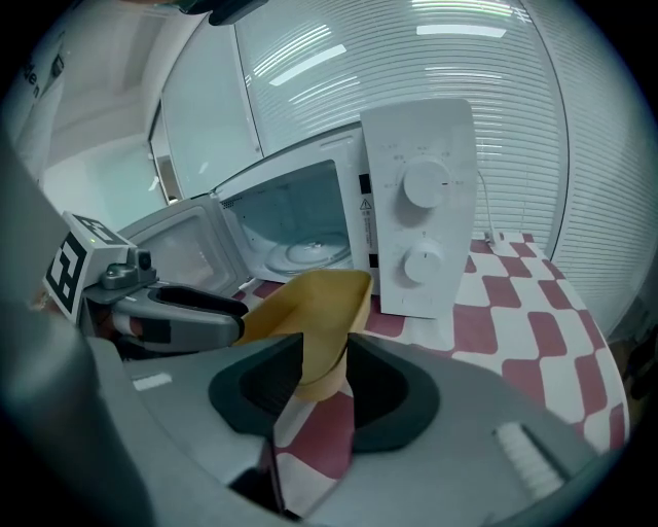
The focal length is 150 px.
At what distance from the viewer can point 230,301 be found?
141 millimetres

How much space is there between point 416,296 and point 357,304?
0.080 m

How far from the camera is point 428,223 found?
0.130 metres

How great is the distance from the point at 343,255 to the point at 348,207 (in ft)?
0.448

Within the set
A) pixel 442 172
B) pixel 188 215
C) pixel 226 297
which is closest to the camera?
pixel 442 172

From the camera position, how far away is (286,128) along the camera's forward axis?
0.488m

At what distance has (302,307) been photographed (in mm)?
191

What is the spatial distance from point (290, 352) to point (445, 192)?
157 millimetres

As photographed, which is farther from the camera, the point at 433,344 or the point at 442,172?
the point at 433,344

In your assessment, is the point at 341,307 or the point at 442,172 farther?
the point at 341,307

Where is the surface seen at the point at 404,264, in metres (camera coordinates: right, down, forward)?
(0.079, 0.004, 0.150)

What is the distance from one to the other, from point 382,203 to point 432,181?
0.165 feet

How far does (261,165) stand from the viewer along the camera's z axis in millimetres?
210

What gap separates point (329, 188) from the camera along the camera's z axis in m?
0.455

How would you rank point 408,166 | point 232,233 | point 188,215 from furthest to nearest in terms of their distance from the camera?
point 232,233 > point 188,215 > point 408,166

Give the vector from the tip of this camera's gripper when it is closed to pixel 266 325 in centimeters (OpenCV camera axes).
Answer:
(-6.0, 1.9, 4.9)

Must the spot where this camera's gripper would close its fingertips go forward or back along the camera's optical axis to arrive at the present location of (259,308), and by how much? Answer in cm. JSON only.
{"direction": "forward", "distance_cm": 4.4}

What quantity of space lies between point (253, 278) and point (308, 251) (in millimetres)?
184

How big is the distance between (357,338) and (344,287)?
0.351 feet

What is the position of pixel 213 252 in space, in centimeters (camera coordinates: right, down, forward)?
(-26.3, -1.6, 30.8)

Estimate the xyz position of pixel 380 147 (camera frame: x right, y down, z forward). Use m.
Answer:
(0.047, -0.099, 0.115)

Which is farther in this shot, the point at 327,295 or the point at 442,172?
the point at 327,295

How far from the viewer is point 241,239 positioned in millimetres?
357

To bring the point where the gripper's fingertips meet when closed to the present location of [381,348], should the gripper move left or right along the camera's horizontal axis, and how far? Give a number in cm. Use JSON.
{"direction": "right", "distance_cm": 3.4}

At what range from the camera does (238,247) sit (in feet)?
1.150

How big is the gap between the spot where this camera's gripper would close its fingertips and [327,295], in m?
0.096

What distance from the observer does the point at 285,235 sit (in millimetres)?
504
